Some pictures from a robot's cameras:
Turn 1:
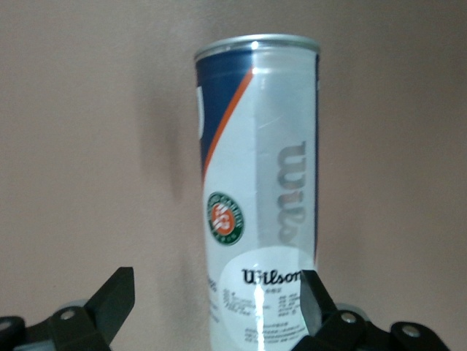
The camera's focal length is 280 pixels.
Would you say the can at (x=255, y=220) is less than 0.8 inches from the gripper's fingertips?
No.
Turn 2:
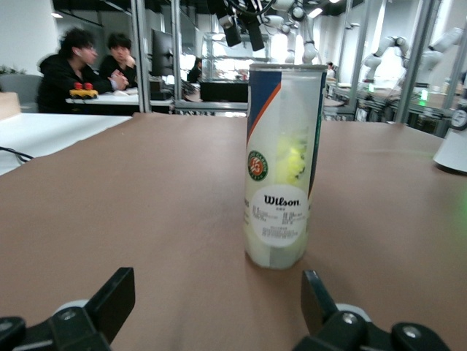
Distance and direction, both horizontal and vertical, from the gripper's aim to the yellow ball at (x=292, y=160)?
2.5 inches to the right and 2.8 inches up, roughly.
